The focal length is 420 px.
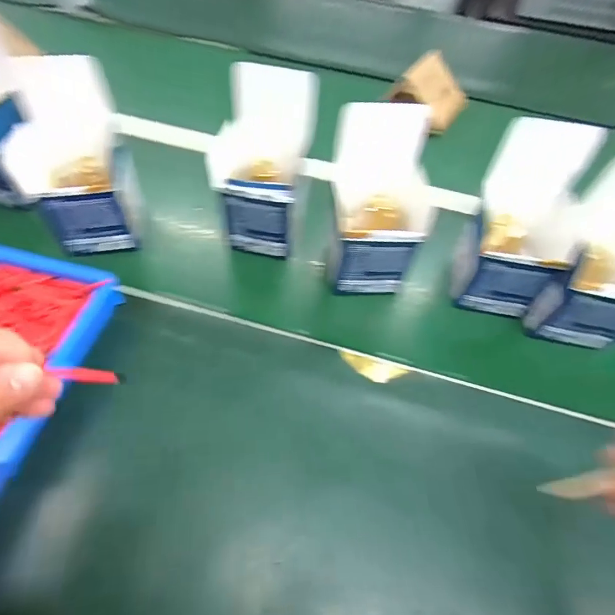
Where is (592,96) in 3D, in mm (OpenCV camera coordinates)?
(688, -511, 1005)

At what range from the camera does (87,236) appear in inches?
18.88

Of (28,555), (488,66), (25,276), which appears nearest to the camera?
(28,555)

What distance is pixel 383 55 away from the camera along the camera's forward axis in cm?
85.2

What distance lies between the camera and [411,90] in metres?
0.628

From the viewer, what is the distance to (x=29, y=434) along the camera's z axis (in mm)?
361

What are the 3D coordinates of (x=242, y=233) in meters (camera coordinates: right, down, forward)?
(-0.077, -0.088, 0.494)

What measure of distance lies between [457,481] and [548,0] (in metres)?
1.907

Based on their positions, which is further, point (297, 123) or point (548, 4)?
point (548, 4)

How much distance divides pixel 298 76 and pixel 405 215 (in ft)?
0.587

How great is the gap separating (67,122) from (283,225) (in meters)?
0.248

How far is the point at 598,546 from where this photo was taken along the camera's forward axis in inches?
14.71

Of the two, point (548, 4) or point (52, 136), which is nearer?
point (52, 136)

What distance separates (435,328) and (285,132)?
29.8 centimetres

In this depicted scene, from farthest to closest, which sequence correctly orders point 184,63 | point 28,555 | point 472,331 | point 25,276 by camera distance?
point 184,63 → point 472,331 → point 25,276 → point 28,555

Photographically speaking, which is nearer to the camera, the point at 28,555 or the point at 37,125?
the point at 28,555

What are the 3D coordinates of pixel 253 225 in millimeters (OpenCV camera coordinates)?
(-60, -92, 465)

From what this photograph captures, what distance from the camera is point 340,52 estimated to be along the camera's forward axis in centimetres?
87.0

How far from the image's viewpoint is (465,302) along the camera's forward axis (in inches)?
18.85

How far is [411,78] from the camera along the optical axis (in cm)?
63.1

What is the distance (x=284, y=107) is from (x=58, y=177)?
25.6 centimetres

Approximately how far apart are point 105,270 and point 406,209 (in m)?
0.373

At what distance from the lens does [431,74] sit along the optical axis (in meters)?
0.626
